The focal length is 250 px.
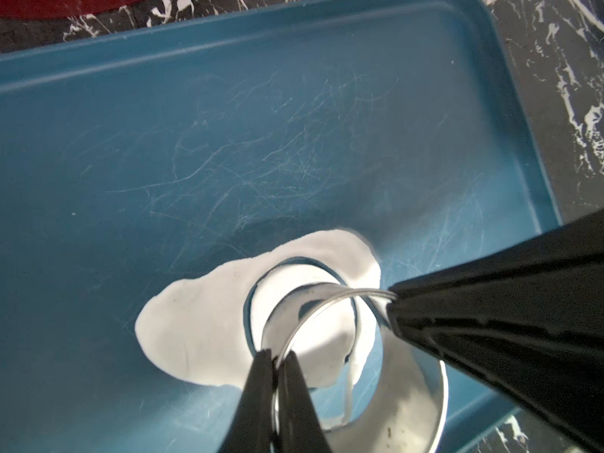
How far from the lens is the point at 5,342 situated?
10.2 cm

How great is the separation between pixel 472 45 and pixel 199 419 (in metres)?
0.284

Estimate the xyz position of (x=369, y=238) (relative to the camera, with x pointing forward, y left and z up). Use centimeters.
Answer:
(15.8, -3.9, -0.7)

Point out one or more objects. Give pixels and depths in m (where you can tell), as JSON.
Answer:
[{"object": "shiny metal ring cutter", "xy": [405, 392]}, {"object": "round dumpling wrapper", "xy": [286, 278], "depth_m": 0.139}, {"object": "flattened white dough", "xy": [196, 325], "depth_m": 0.124}, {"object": "blue tray", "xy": [196, 137], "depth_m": 0.130}]

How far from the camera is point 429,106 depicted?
0.582 feet

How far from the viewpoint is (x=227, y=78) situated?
13.7cm

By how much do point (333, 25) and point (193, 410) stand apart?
0.221m

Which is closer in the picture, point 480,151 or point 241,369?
point 241,369

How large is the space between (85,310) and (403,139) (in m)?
0.199

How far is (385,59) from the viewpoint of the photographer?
0.555 ft

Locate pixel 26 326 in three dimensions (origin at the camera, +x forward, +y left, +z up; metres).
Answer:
(0.104, 0.126, -0.043)

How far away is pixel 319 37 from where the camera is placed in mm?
155

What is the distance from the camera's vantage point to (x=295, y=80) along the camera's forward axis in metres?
0.149

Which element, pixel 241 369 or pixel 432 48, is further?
pixel 432 48

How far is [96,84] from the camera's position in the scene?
117 mm

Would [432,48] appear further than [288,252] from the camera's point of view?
Yes

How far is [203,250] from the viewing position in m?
0.129

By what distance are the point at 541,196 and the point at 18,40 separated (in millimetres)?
334
